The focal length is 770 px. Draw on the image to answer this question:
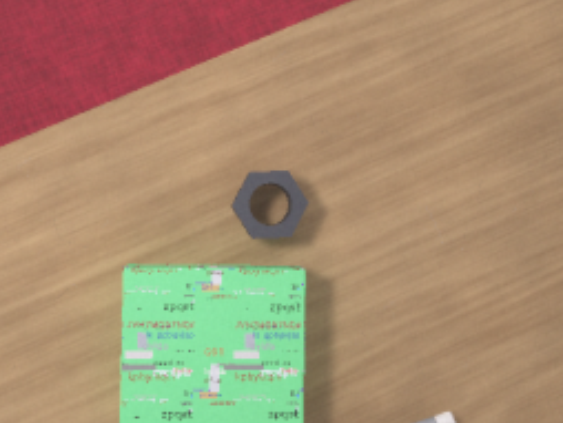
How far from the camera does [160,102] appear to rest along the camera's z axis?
45.6 cm

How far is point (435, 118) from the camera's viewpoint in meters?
0.474

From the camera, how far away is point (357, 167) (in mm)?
469

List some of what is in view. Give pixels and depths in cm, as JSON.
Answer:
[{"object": "box", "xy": [211, 351], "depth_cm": 43.0}, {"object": "nut", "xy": [291, 195], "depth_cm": 44.4}]

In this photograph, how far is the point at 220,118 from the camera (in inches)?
18.10

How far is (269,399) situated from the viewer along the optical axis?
1.421 feet
